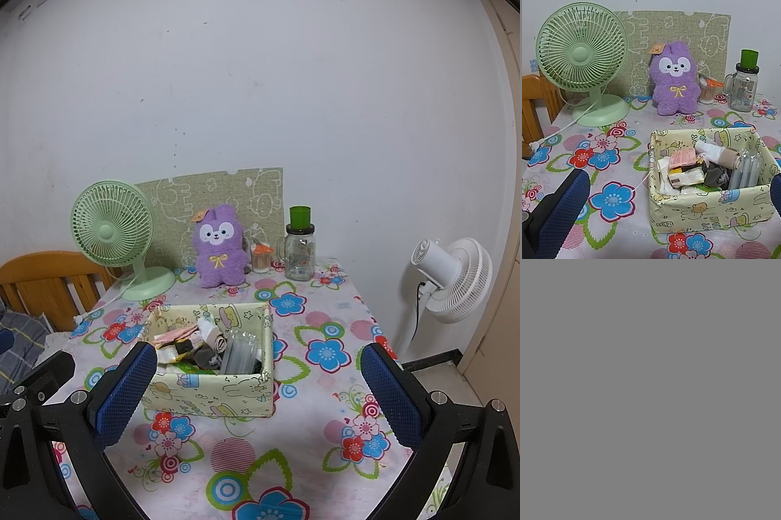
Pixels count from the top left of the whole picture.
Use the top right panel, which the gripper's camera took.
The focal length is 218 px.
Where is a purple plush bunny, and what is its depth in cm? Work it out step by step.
Location: (675, 81)
Edges: (669, 43), (679, 113)
Size in the image = sqrt((679 - 669)^2 + (113 - 43)^2) = 71 px
Actual size: about 21.7 cm
Depth = focal length * actual size / size in the image = 218 * 21.7 / 71 = 66.6 cm
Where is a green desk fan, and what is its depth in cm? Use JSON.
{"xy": [582, 59], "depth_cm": 43.0}
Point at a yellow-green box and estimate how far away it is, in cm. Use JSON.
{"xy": [712, 210], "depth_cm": 26.6}
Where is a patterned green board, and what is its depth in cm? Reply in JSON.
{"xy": [676, 35], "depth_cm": 66.4}
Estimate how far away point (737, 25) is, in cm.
67.1
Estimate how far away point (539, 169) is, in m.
0.39
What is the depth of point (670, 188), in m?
0.30
